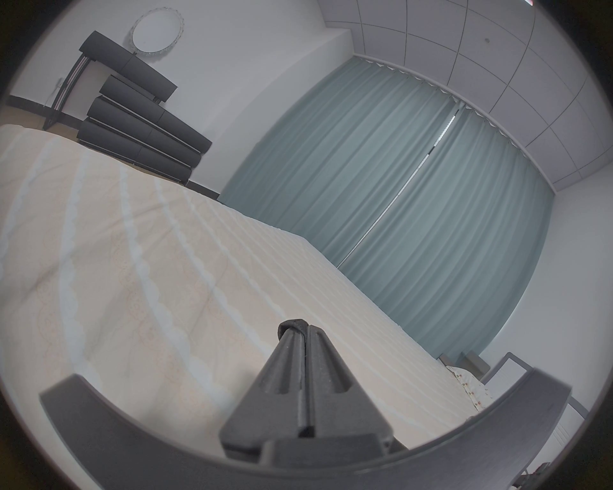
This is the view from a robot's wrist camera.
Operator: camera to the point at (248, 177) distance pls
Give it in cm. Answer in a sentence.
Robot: The distance from the camera to the point at (248, 177) is 178 centimeters.
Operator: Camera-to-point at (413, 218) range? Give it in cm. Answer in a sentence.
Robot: The point at (413, 218) has a depth from the camera of 122 centimeters.
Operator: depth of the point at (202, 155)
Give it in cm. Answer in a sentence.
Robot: The distance from the camera to the point at (202, 155) is 144 centimeters.
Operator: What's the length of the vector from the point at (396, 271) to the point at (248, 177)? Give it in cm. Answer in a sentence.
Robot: In the real scene, the point at (396, 271) and the point at (248, 177) are separated by 181 centimeters, point to point.
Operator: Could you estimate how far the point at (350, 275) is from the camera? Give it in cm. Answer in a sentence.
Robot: Along the camera's viewing axis, the point at (350, 275) is 134 centimeters out.
